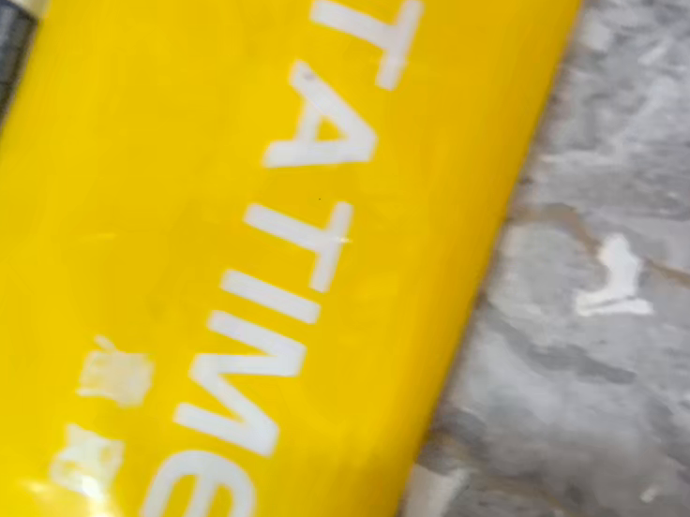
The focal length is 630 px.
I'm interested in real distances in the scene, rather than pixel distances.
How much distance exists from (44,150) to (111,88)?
0.045ft

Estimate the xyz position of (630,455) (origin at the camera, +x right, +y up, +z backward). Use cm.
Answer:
(4.6, -3.0, -9.3)

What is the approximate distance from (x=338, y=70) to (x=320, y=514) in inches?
2.42

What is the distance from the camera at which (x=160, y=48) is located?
0.344 feet

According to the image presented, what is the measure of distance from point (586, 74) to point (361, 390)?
0.213 feet

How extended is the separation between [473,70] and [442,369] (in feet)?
0.144

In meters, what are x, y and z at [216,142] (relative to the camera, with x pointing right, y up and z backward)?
(-0.018, 0.015, -0.100)

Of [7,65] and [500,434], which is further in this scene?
[7,65]

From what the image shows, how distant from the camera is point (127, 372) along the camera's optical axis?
97mm

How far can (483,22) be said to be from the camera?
10.0 centimetres

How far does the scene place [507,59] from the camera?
101 millimetres

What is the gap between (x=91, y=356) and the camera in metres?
0.098

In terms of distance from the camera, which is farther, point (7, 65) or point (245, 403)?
point (7, 65)

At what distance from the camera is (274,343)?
0.094 m

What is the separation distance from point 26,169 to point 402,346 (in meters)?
0.063

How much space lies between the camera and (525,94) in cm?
10.3

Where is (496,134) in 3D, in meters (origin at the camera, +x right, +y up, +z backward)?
(0.024, 0.018, -0.101)

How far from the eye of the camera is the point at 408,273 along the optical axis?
0.096 m

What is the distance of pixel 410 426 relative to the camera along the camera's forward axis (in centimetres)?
9.7

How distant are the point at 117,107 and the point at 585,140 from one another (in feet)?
0.244
